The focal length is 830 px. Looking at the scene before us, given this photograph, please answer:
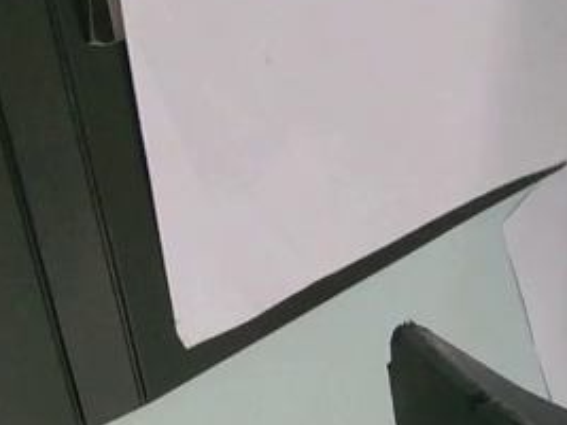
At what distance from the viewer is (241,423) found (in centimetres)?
27.4

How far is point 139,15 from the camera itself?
0.716 feet

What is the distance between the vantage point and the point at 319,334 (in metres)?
0.294

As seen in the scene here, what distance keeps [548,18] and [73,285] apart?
9.22 inches

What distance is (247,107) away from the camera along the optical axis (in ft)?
0.822

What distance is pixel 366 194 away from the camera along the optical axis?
0.296 m

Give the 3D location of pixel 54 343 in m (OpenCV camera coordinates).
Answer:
(-0.062, 0.035, 0.217)

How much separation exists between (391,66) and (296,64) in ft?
0.150

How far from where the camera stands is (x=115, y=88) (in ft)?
0.711

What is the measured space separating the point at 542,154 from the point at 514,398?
0.275 m

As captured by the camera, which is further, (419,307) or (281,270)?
(419,307)

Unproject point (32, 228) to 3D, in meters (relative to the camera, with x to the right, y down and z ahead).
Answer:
(-0.064, 0.004, 0.206)

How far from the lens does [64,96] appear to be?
0.207m

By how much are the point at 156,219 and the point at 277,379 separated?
3.19 inches

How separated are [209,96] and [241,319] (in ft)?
0.238

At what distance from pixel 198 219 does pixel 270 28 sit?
61mm

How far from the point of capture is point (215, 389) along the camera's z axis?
0.864 ft

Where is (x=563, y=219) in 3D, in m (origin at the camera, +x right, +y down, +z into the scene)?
(0.126, 0.004, 0.394)

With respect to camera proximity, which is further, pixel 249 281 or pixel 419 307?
pixel 419 307

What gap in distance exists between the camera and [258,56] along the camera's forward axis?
25.0 cm
